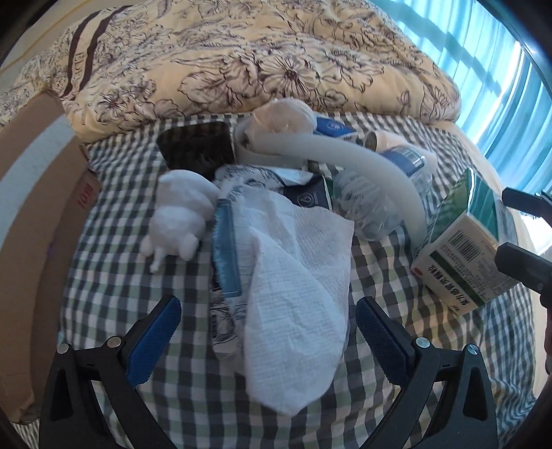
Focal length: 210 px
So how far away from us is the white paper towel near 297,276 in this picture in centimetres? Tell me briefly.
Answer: 9.7 cm, roughly.
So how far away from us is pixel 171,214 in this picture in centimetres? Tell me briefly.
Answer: 13.9 cm, roughly.
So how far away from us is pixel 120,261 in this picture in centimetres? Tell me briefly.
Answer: 15.1 cm, roughly.
